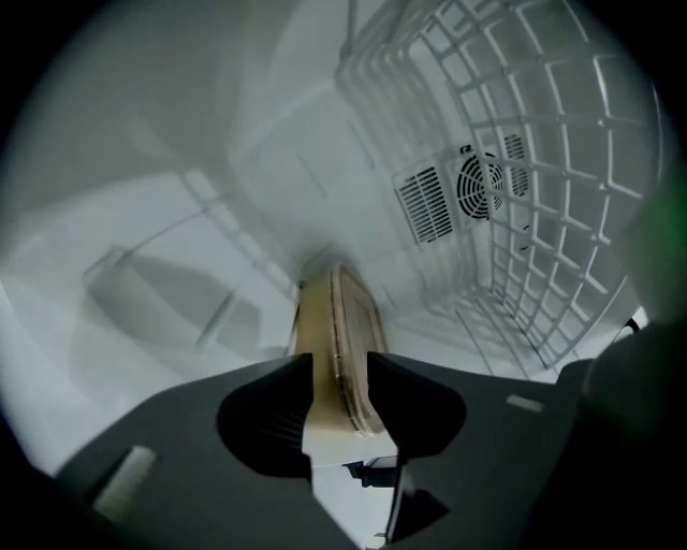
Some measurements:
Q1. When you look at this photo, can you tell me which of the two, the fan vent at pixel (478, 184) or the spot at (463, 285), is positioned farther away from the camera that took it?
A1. The spot at (463, 285).

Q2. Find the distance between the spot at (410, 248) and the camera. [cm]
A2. 19.8 cm.

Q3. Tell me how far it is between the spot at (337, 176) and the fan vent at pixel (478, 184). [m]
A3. 0.168 m.

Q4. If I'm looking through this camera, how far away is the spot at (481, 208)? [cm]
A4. 16.2 cm.

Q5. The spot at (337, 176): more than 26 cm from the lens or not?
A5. No.

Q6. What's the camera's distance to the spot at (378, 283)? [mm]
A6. 229 mm.

